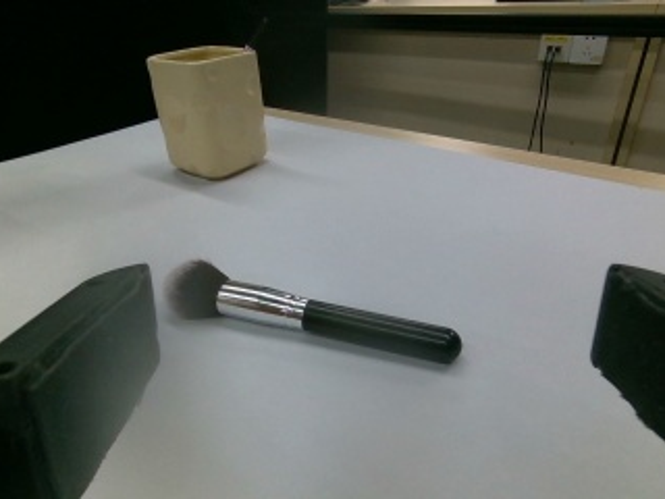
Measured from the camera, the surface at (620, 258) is 288 millimeters away.
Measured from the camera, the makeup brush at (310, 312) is 236 millimeters away.
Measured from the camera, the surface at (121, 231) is 355 millimeters away.
